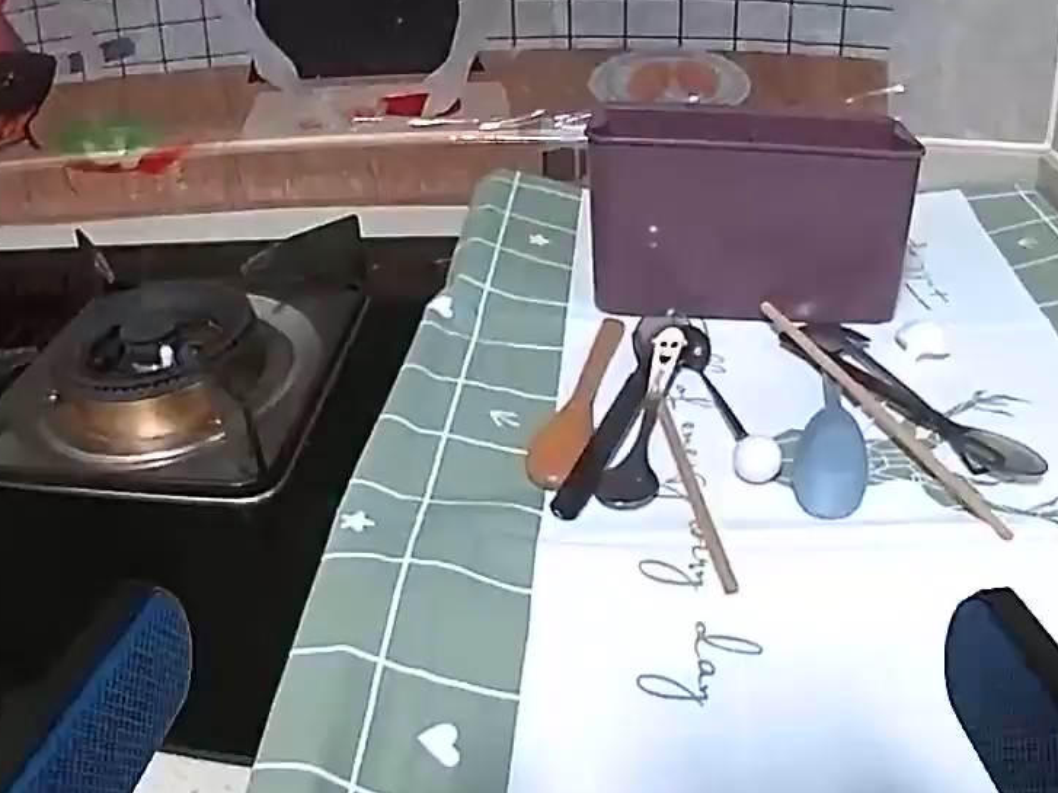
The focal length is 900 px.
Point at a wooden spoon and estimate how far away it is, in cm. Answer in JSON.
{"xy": [563, 434], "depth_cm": 42.2}
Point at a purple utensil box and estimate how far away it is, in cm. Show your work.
Position in the image: (718, 211)
Edges: (590, 208), (910, 217)
Apparent size = sqrt((910 - 590)^2 + (217 - 208)^2) = 320 px
Real size ≈ 18.3 cm
Depth = focal length * real size / apparent size = 900 * 18.3 / 320 = 51.5 cm
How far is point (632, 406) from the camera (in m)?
0.442
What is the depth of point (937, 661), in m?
0.294
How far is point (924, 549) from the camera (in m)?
0.347
